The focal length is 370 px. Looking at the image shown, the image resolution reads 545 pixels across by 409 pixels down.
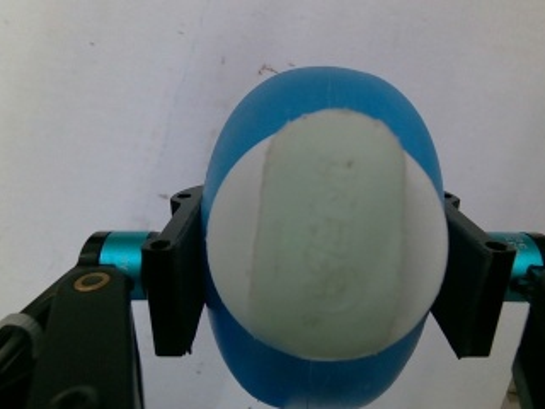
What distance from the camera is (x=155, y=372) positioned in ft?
0.953

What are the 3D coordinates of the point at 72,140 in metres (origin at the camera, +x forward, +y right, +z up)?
(0.291, -0.157, 0.050)

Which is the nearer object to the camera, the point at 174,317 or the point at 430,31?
the point at 174,317

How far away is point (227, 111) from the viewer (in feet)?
0.918

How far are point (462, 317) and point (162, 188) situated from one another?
24.2cm

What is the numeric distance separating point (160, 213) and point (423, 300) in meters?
0.244

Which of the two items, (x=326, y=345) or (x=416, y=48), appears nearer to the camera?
(x=326, y=345)

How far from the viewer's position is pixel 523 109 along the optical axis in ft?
0.862

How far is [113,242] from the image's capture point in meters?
0.087

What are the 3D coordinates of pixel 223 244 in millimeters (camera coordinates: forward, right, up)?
(74, -10, -8)

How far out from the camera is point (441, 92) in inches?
10.50

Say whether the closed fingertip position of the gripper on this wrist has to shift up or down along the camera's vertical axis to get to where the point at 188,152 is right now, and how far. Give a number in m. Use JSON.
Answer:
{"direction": "up", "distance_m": 0.047}

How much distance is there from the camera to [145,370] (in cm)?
29.1

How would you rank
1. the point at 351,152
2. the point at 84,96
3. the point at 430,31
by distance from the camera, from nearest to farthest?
the point at 351,152 < the point at 430,31 < the point at 84,96

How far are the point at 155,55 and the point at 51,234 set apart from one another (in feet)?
0.535

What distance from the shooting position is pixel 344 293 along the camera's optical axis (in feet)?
0.222

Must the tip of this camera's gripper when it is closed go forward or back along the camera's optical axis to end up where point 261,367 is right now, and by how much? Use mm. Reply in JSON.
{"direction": "back", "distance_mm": 28}

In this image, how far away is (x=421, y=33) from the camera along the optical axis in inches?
10.49

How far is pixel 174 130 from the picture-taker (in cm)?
28.4

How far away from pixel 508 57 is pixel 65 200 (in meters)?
0.351

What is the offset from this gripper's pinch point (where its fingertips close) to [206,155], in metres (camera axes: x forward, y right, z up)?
(0.169, -0.061, 0.044)

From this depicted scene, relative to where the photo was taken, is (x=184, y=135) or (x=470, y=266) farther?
(x=184, y=135)

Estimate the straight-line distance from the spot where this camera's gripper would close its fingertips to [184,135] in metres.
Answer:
0.196

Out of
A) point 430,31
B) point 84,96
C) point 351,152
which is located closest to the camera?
point 351,152

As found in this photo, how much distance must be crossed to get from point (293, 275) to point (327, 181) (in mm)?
18

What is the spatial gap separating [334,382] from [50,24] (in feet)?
1.091

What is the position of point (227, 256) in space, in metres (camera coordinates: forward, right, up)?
(0.073, -0.009, -0.010)
